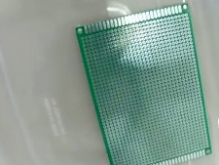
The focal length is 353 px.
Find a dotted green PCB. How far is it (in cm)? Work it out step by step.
Pixel: (144, 91)
Edge pixels: (94, 104), (200, 78)
Apparent size = sqrt((200 - 94)^2 + (104 - 78)^2) = 109 px
True size ≈ 8.0 cm
Distance from the camera = focal length * true size / apparent size = 353 * 8.0 / 109 = 25.9 cm
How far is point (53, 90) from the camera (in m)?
0.243
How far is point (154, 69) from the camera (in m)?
0.252
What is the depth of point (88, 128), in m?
0.254
